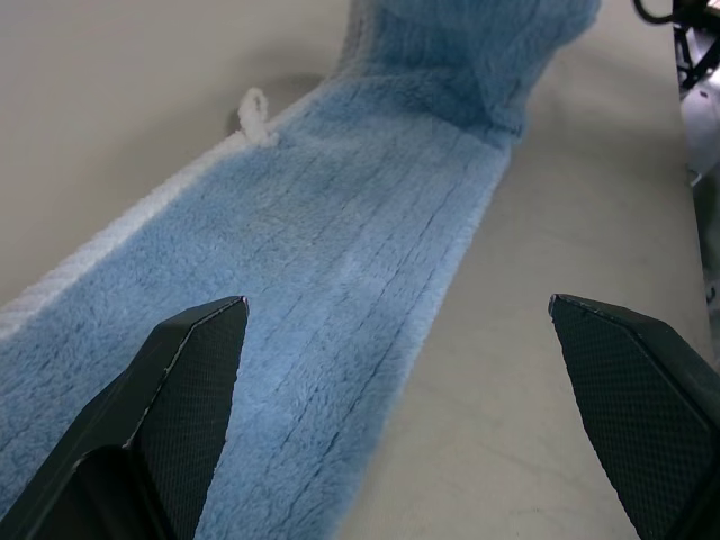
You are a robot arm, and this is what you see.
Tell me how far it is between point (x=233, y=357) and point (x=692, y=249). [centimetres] 24.3 centimetres
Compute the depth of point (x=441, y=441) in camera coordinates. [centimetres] 14.3 centimetres
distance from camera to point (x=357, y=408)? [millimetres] 137 millimetres
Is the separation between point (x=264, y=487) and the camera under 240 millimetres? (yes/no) Yes
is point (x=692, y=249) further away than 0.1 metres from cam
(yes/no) Yes
